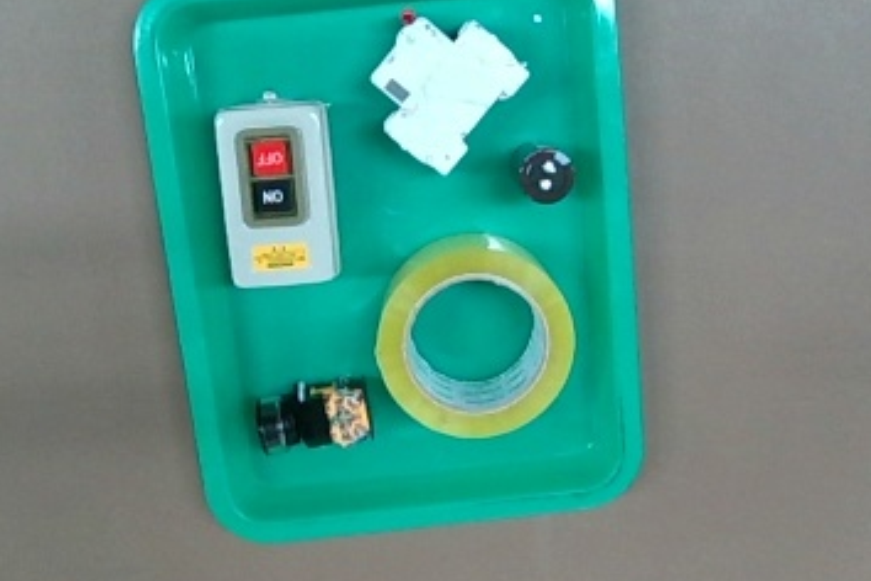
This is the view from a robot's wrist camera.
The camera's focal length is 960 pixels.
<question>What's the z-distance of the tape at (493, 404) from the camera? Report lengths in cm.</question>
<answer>About 55.3 centimetres.</answer>
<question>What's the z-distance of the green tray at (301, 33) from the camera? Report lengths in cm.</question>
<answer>About 54.3 centimetres.</answer>
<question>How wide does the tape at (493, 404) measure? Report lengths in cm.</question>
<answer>Around 11.1 centimetres across.</answer>
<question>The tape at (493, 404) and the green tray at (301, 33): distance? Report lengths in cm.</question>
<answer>Looks like 24.0 centimetres.</answer>
